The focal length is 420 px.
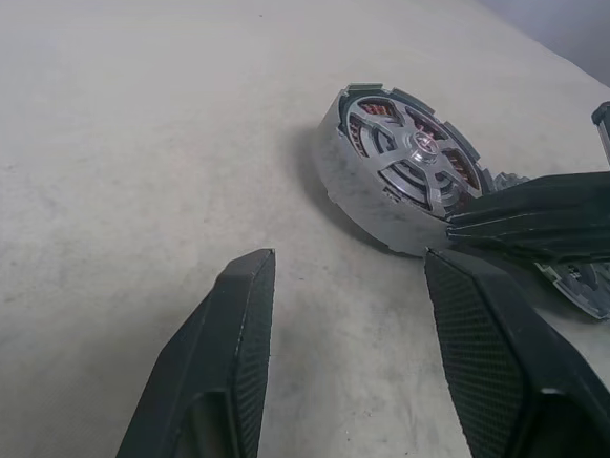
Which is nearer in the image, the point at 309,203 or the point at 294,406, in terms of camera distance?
the point at 294,406

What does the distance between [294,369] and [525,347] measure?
0.231 feet

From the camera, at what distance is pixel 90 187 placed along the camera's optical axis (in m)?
0.135

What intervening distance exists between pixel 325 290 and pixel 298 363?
31 mm

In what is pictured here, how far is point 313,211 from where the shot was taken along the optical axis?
6.60 inches

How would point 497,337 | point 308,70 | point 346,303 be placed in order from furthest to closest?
1. point 308,70
2. point 346,303
3. point 497,337

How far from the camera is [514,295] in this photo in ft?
0.236

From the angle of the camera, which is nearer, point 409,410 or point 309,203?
point 409,410

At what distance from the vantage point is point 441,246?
0.555 ft

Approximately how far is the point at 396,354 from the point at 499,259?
0.087 m

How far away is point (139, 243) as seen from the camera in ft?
0.420

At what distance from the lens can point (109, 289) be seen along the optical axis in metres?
0.115

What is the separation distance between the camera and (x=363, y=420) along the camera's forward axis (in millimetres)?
117

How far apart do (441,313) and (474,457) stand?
0.112 ft

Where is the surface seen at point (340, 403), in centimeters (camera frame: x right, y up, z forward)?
(1.0, -4.9, 11.7)

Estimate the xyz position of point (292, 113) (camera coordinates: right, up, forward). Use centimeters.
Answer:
(-0.6, 5.8, 20.9)

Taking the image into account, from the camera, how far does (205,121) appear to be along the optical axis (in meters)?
0.180
